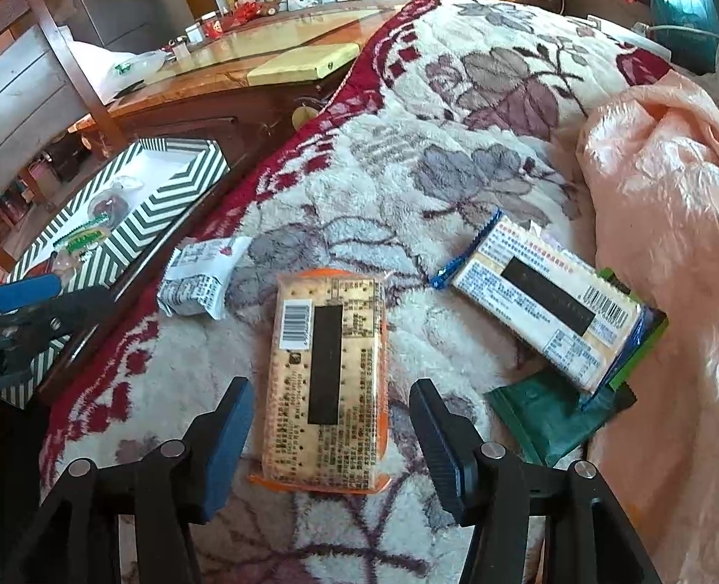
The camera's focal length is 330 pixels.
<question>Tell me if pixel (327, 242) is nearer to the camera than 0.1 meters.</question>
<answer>no</answer>
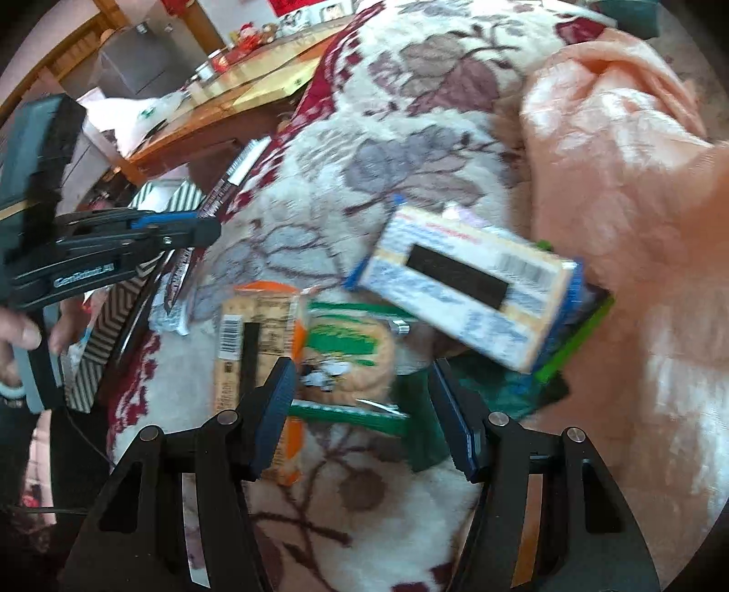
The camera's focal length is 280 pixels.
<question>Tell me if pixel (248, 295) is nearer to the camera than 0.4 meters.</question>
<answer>yes</answer>
